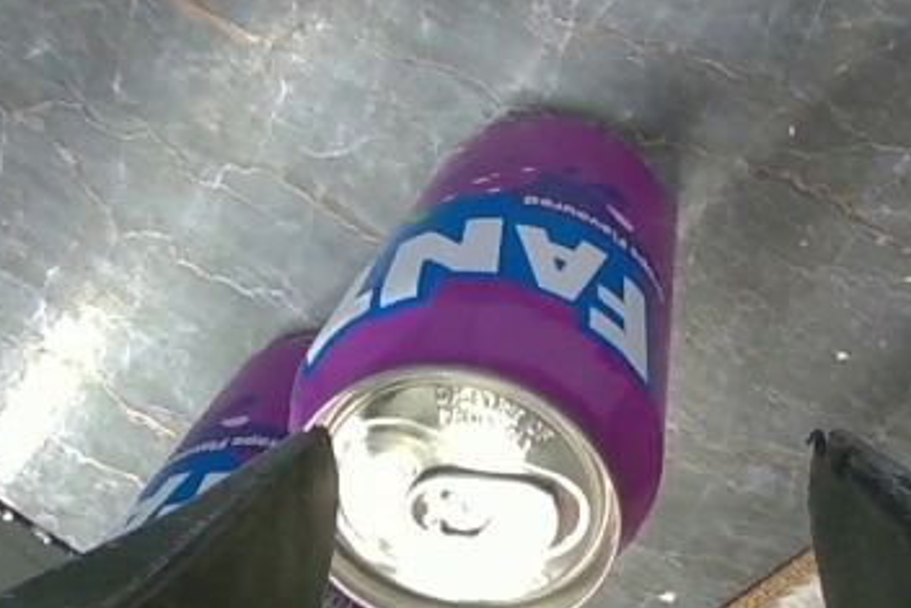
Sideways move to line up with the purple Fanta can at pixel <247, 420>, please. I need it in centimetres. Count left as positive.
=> 7.7
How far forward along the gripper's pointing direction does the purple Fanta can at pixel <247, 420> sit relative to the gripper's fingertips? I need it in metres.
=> 0.056
